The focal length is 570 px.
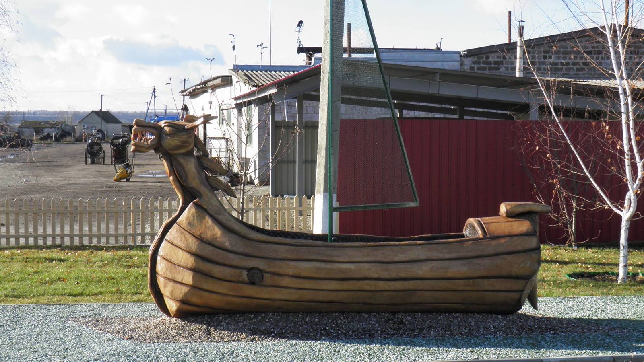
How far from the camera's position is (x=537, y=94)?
33.7 feet

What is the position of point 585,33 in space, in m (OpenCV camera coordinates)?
(5.15, -2.90, 11.19)

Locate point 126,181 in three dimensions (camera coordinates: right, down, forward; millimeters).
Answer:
(-7196, 22, 21031)

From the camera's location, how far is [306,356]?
4285 millimetres

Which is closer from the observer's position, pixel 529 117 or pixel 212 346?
pixel 212 346

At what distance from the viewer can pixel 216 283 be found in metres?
4.66

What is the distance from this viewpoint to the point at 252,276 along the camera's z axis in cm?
466

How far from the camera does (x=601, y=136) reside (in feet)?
31.1

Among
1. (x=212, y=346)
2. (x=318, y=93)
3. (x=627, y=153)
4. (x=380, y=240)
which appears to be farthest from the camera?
(x=318, y=93)

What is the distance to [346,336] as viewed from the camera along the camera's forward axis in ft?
15.4

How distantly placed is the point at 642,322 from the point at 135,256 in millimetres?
6632

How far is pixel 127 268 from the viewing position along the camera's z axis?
784 centimetres

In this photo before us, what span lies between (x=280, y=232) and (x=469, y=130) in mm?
5388

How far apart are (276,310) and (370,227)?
490 cm

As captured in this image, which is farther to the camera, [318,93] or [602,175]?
[318,93]

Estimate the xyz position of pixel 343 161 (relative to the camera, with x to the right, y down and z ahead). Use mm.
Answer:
(340, -315, 9023)

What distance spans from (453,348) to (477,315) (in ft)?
2.19

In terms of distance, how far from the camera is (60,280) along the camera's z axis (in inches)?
281

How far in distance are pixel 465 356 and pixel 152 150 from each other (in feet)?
10.2

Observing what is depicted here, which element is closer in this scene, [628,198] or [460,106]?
[628,198]

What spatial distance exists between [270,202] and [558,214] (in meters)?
4.92

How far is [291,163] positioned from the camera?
15492 millimetres

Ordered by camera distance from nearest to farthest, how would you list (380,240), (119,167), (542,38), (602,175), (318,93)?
(380,240) → (602,175) → (318,93) → (542,38) → (119,167)
